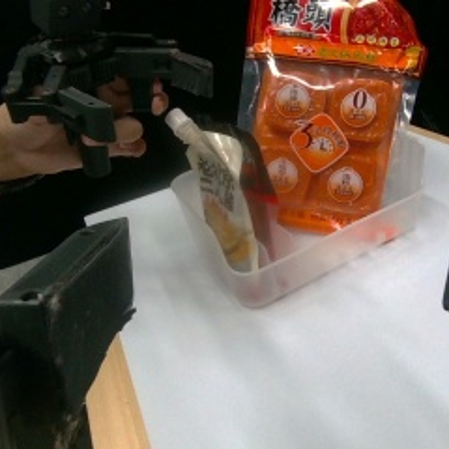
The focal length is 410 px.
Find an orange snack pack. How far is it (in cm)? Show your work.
Location: (335, 51)
Endpoints: (241, 103), (407, 122)
Apparent size = √((407 - 241)² + (122 - 103)²) = 167 px
True size ≈ 17.6 cm
Depth = focal length × true size / apparent size = 410 × 17.6 / 167 = 43.2 cm
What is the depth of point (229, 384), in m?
0.314
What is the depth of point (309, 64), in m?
0.423
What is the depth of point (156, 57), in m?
0.304
